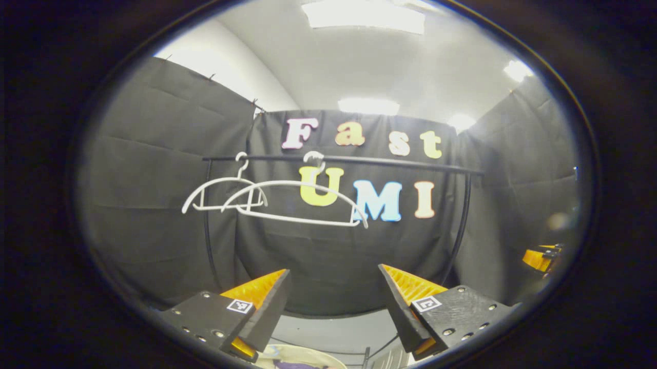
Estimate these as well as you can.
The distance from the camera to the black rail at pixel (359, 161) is 40.2 centimeters.
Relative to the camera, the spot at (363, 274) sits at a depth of 105.7 centimeters.
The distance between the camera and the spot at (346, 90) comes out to 266.7 centimeters.
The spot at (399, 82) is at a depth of 210.5 centimeters.
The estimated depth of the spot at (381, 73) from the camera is 197.3 centimeters.
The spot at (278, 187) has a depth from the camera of 126.3 centimeters.
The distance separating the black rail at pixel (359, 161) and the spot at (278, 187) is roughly 98.6 centimeters.
